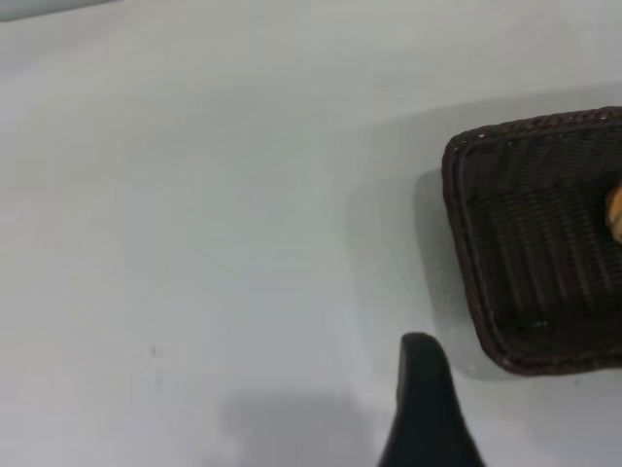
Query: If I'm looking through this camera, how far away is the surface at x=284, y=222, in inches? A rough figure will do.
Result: Approx. 22 inches.
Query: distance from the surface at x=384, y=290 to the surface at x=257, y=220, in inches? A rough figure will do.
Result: Approx. 5 inches.
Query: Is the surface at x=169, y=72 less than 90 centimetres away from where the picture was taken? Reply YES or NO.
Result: YES.
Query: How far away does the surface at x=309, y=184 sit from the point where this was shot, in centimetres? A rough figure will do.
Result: Approx. 58 centimetres.
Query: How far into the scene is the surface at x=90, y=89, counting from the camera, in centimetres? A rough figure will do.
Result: Approx. 61 centimetres.
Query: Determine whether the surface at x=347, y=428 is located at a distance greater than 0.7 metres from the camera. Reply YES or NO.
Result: NO.
